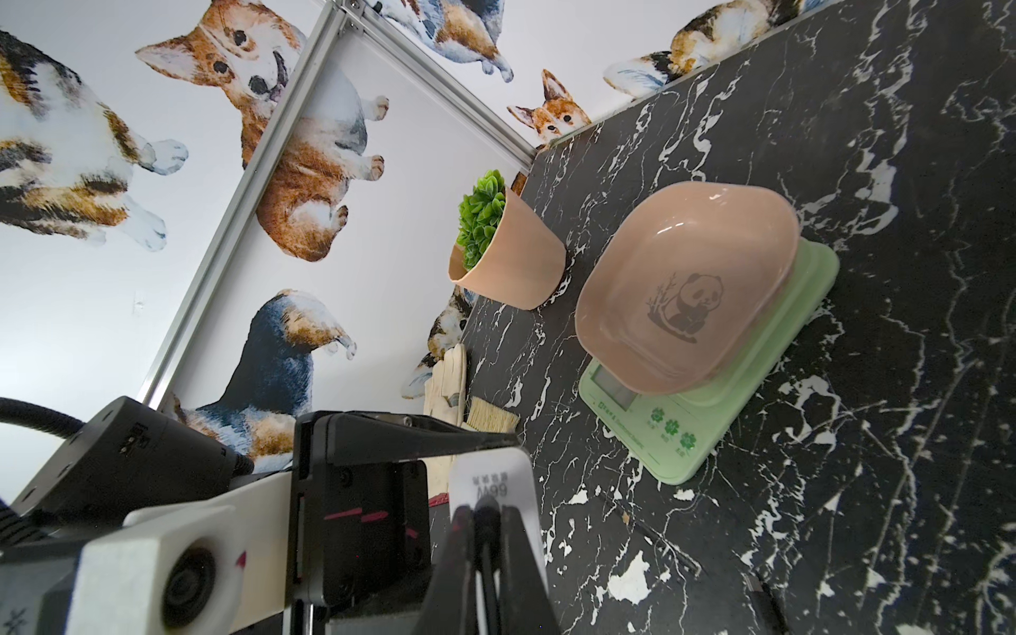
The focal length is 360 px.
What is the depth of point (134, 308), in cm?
53.4
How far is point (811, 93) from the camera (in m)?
0.295
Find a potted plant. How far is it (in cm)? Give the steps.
Location: (506, 261)
Endpoints: (459, 208), (542, 302)
Size in the image = sqrt((542 - 459)**2 + (302 - 208)**2) = 125 px
Real size ~ 16.2 cm
Depth = focal length * real size / size in the image = 360 * 16.2 / 125 = 46.7 cm
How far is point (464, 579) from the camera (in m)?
0.065
